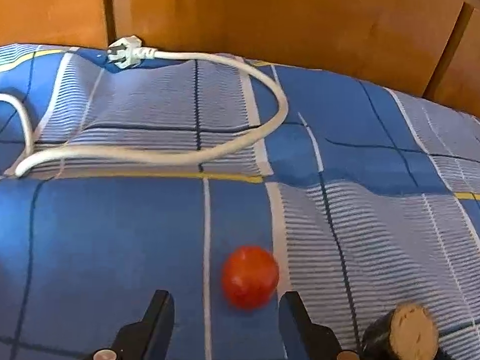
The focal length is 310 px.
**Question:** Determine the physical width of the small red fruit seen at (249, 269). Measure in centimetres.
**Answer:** 2.5 centimetres.

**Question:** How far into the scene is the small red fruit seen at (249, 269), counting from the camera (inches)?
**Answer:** 5.3 inches.

